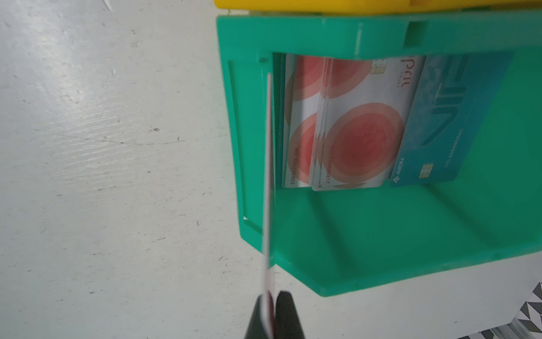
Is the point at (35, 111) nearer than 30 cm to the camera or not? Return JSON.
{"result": true}
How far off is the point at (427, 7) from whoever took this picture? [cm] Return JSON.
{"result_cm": 7.9}
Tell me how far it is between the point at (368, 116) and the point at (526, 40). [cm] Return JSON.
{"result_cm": 7.7}
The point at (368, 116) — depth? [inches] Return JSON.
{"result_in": 6.4}
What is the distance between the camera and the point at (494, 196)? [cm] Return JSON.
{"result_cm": 18.3}
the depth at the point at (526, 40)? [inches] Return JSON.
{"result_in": 3.6}
